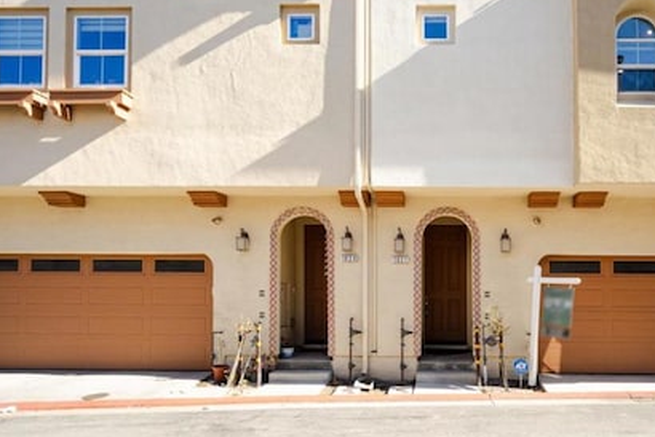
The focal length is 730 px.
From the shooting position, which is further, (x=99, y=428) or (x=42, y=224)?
(x=42, y=224)

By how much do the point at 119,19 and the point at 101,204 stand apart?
333 cm

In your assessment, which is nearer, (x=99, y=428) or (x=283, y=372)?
(x=99, y=428)

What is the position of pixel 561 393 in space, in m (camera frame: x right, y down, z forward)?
(3.69, 2.76, 11.37)

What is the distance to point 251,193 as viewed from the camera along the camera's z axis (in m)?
12.8

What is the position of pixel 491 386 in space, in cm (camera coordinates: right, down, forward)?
(271, 278, 1202)

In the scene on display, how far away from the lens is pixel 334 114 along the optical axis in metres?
11.8

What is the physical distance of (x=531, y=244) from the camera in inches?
494

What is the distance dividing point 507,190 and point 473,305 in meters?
2.23

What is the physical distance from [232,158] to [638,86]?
6.75 metres

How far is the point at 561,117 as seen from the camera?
11282 millimetres

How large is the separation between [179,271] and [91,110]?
10.8 ft

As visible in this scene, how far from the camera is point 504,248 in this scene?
12.5 m

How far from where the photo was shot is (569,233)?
12455mm

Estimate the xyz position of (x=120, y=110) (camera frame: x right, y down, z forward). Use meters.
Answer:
(-3.28, -1.73, 11.89)

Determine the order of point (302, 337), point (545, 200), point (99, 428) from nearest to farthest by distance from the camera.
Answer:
point (99, 428), point (545, 200), point (302, 337)

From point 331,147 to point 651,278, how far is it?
6109mm

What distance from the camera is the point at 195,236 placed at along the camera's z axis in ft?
43.7

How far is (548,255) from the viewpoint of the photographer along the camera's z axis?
41.4 feet

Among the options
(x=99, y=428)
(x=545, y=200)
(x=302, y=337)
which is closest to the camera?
(x=99, y=428)

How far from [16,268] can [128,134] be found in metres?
3.82

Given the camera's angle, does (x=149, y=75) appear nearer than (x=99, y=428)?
No

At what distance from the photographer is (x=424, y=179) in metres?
11.6
